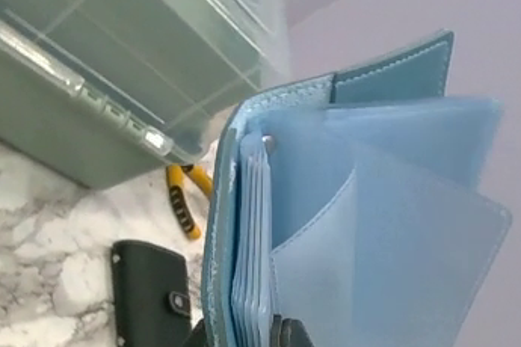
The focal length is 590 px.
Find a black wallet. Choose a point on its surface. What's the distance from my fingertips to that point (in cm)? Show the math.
Where the fingertips would meet: at (253, 333), depth ≈ 14.9 cm
Black wallet: at (151, 302), depth ≈ 50.6 cm
Forward = object depth - fingertip depth = 50.6 - 14.9 = 35.7 cm
Right of the fingertips ≈ -10.3 cm
Down from the fingertips ≈ 1.9 cm
Total distance = √(forward² + right² + down²) = √(35.7² + (-10.3)² + 1.9²) = 37.2 cm
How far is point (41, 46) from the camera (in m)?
0.37
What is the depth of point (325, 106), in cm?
16.5
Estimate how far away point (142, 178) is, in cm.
58.9
